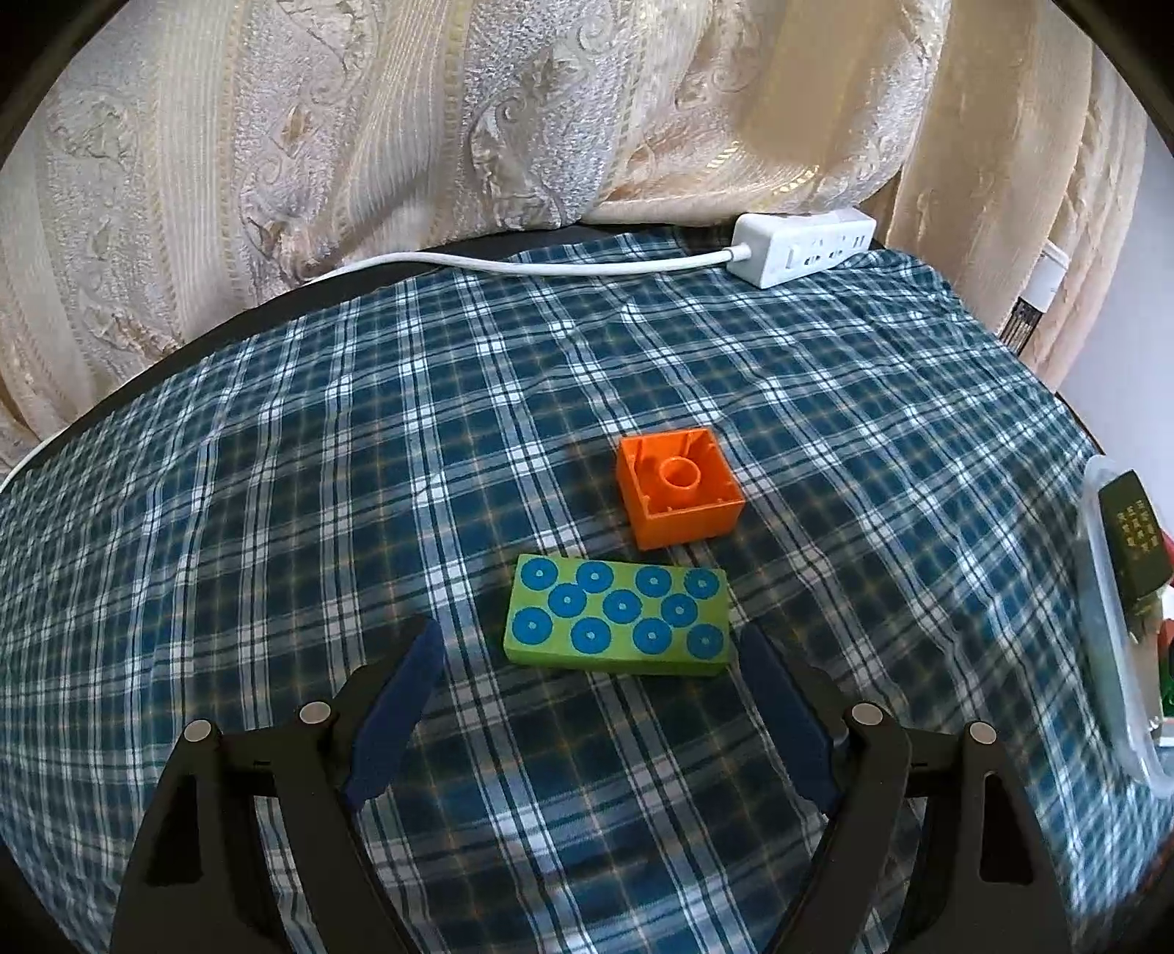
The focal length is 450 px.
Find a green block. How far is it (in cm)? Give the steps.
Pixel: (577, 614)
Edge pixels: (508, 608), (728, 626)
Size in the image = sqrt((728 - 508)^2 + (626 - 608)^2) = 221 px
Real size: about 5.9 cm
Depth = focal length * real size / size in the image = 450 * 5.9 / 221 = 12.0 cm
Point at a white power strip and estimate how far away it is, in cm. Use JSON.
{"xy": [789, 246], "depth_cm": 23.8}
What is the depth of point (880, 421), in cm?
18.5
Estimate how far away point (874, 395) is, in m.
0.195
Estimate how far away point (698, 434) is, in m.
0.145
